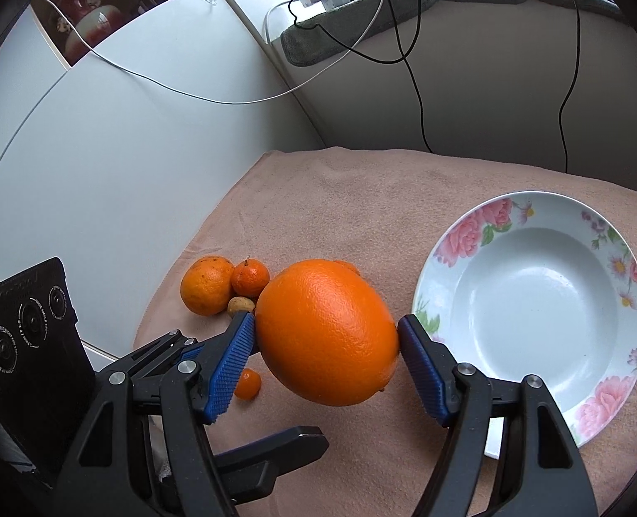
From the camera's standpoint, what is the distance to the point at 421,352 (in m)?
0.085

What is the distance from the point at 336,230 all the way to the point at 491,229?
150mm

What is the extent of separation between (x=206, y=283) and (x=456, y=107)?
0.404 m

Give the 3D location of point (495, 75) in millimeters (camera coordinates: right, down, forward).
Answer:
(228, -235, 204)

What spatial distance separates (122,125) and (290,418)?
42.2cm

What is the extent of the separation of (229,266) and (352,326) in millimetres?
210

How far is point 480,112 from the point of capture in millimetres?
266

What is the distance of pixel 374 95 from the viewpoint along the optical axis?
1.170ft

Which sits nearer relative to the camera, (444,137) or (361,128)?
(444,137)

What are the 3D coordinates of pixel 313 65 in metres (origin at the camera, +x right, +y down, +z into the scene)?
(-0.011, -0.347, 0.363)

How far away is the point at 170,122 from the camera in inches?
12.26

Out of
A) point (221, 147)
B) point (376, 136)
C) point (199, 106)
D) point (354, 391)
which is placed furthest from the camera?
point (376, 136)

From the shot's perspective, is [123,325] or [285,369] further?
[123,325]

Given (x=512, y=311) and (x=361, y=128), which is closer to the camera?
(x=512, y=311)

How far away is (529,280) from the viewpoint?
0.134 meters

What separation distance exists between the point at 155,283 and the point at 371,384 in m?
0.397

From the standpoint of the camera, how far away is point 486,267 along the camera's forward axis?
0.499 ft

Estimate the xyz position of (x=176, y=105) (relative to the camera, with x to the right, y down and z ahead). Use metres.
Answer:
(-0.229, -0.242, 0.307)

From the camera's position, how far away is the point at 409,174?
0.817 ft

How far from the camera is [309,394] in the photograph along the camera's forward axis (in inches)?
3.88

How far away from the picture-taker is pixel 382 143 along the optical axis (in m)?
0.444

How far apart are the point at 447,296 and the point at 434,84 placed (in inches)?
12.32

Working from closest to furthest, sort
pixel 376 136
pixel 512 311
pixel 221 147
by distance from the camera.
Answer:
pixel 512 311
pixel 221 147
pixel 376 136
